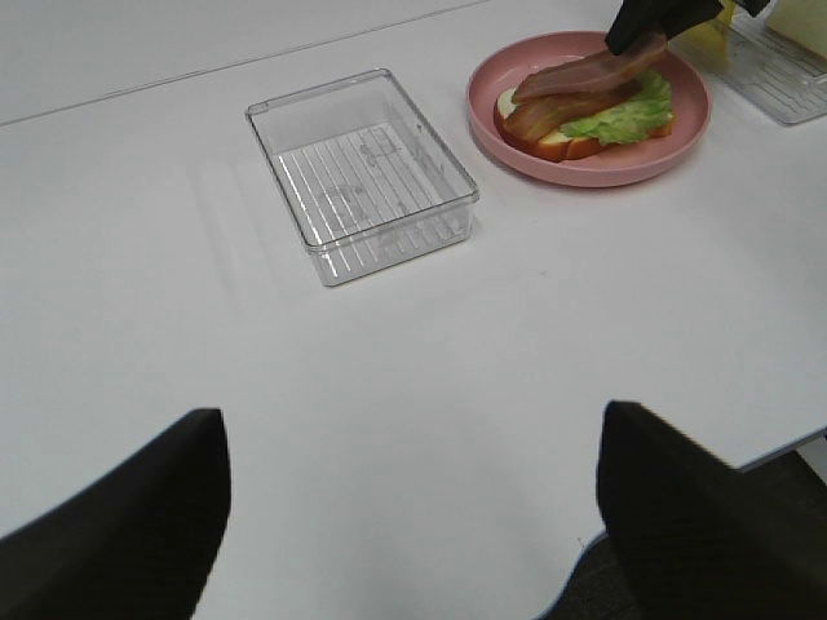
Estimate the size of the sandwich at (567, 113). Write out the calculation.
Real span ≈ 15.4 cm
Edge pixels: (502, 135), (667, 80)
Apparent span = sqrt((667 - 502)^2 + (135 - 80)^2) = 174 px
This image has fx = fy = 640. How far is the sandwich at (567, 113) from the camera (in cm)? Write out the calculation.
Distance from the camera = focal length * real span / apparent span = 640 * 15.4 / 174 = 56.6 cm
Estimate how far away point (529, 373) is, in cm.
41.4
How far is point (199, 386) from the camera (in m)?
0.421
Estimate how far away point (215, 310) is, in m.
0.463
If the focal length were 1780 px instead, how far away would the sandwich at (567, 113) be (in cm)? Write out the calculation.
Distance from the camera = focal length * real span / apparent span = 1780 * 15.4 / 174 = 157.5 cm
